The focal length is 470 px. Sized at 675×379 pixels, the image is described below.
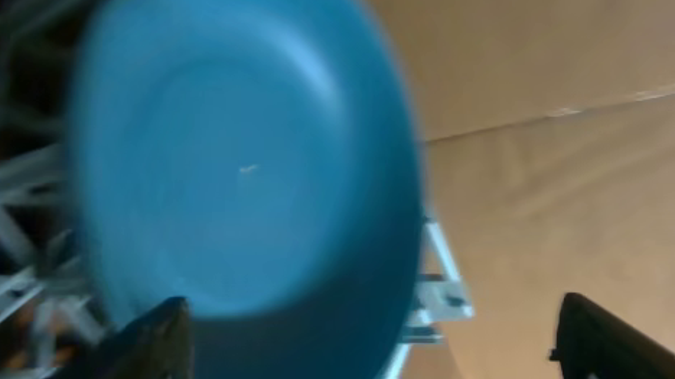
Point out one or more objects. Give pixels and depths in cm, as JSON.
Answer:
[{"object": "dark blue plate", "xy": [243, 179], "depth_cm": 23.5}]

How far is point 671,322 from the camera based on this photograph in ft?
1.508

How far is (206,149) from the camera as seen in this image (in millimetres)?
223

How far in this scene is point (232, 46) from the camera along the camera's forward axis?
224 mm

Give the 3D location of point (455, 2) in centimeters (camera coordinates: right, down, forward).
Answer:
(10.5, -16.8, 40.2)

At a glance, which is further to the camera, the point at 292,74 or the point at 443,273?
the point at 443,273

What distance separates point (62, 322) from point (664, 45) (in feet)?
1.450

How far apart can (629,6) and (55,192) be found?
409 mm

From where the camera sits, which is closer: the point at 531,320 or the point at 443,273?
the point at 443,273

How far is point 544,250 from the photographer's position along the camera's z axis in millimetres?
485

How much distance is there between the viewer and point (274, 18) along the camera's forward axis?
0.227 metres

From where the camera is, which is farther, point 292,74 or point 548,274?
point 548,274

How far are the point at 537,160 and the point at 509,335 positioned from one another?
0.244 m

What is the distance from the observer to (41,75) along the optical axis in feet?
0.792

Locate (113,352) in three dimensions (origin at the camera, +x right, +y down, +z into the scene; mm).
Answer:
(-36, 27, 81)

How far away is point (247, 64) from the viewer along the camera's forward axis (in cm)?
23.1

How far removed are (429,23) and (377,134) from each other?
21.0 cm

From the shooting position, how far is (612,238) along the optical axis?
44.3 centimetres
